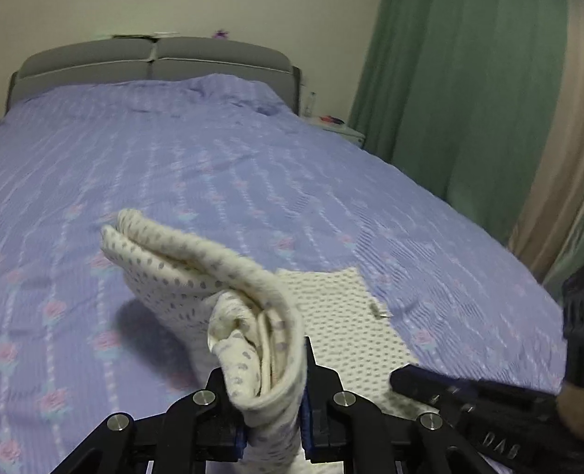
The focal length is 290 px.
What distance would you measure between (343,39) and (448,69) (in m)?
0.89

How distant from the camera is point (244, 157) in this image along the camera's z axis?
0.55m

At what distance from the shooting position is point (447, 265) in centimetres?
41.5

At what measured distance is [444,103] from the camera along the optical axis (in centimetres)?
135.2

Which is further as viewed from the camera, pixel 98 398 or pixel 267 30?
pixel 267 30

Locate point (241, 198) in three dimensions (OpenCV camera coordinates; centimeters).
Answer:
(-7.3, -5.7, 41.5)

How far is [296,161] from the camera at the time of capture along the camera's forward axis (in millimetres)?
609

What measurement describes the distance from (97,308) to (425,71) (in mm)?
1938

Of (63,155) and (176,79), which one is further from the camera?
(176,79)

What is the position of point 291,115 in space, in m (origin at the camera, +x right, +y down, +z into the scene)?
(0.004, -0.561, 1.235)

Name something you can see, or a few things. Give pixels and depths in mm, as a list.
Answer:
- headboard (152,62): 1270 mm

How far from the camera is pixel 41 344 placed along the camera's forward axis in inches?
5.95

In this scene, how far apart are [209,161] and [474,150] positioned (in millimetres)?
1371

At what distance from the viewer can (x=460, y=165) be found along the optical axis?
133.1 centimetres

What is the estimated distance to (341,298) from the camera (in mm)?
280

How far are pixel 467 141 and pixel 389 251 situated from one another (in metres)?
1.30

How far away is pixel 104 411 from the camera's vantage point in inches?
5.40

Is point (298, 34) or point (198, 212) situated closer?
point (198, 212)
